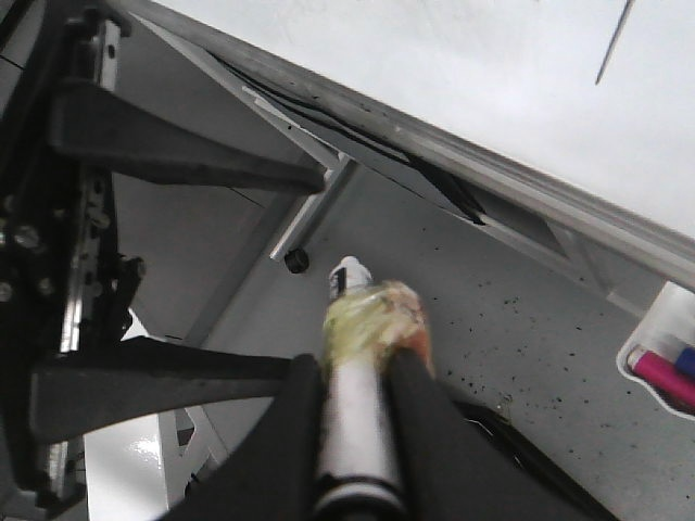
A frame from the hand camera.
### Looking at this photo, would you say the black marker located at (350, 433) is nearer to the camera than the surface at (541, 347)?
Yes.

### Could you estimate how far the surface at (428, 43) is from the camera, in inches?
9.7 in.

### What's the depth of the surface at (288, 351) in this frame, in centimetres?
135.0 cm.

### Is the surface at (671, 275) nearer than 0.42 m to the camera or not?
Yes.

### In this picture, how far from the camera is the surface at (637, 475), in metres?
0.873 m.

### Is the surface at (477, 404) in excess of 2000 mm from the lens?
No.

